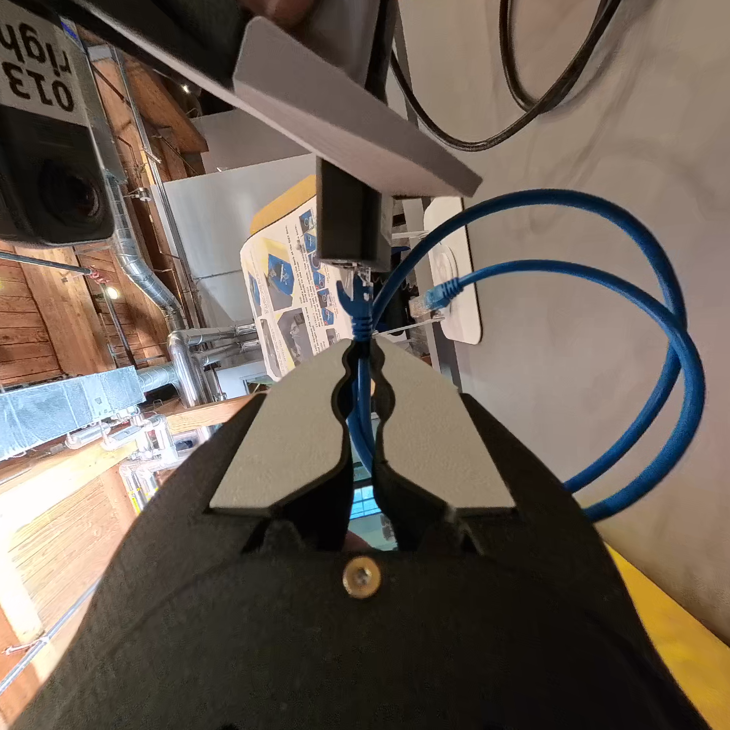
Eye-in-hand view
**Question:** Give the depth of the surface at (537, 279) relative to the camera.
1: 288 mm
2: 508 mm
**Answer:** 1

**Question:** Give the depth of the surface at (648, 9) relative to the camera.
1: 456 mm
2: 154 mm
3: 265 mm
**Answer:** 2

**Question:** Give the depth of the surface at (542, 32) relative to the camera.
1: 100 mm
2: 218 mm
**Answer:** 2

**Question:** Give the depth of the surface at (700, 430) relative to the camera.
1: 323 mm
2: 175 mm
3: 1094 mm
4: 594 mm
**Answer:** 2

